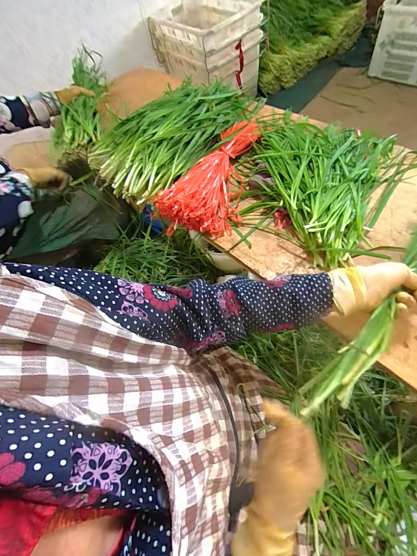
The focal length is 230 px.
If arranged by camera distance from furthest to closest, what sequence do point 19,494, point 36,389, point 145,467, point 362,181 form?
point 362,181
point 145,467
point 36,389
point 19,494

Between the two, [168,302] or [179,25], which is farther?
[179,25]

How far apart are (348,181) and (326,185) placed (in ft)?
0.147

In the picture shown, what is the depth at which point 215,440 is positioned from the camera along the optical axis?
25.2cm

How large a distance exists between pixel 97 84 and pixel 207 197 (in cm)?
80.5

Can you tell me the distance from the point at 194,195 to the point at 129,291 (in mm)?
314

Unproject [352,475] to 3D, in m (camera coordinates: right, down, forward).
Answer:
(0.253, 0.347, 0.410)

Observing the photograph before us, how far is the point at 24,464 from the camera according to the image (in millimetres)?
105

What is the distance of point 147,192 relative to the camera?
1.861 feet

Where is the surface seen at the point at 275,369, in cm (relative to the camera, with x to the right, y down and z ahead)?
(19.5, 26.7, 68.4)

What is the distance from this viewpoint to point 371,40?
1.835 m

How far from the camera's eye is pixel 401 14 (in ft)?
4.727

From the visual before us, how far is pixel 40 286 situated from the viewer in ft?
0.541

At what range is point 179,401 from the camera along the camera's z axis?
0.743 ft

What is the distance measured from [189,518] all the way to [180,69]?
2181 millimetres

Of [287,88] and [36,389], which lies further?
[287,88]

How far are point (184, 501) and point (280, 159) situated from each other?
0.574 m

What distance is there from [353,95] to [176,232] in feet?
5.517

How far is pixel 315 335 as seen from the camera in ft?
2.363

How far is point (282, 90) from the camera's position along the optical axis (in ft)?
6.073

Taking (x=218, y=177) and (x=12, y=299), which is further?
(x=218, y=177)

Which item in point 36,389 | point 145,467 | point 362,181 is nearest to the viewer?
point 36,389

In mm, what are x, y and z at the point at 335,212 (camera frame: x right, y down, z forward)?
(230, -119, 422)
